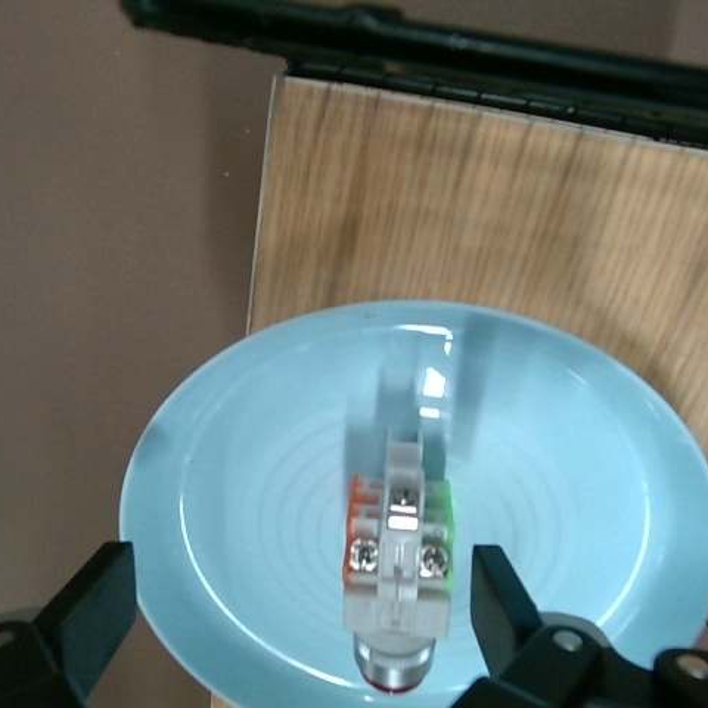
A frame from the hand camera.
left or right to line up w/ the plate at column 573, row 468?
Right.
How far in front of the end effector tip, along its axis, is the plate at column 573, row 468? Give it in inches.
0.5 in.
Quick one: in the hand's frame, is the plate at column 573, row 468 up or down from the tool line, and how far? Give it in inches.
Up by 1.1 in.
